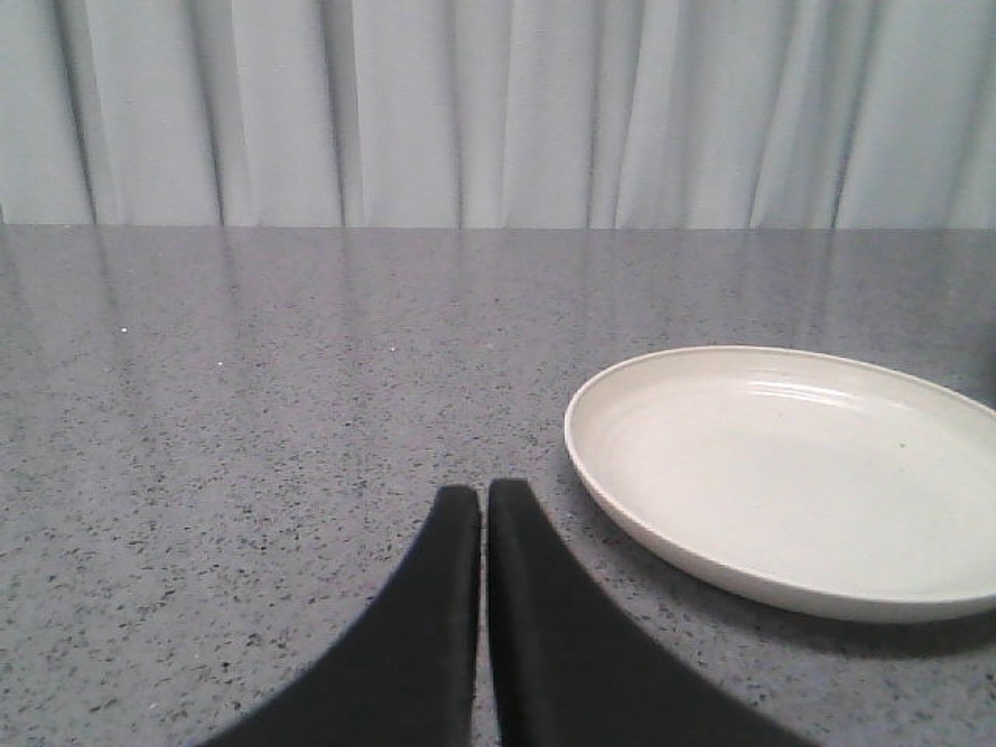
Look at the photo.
After going 0.1 metres forward, am I still short of the white plate?
Answer:
yes
Relative to my fingertips, how far to the side is the white plate?
Answer:
right by 0.146 metres
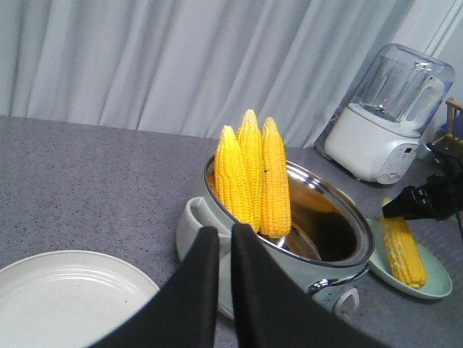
After going 0.11 metres forward, am I still short of the white plate at (63, 299)?
Answer:
yes
Relative to my fingertips, how far to the side is the white plate at (63, 299)?
Answer:
left by 0.164 metres
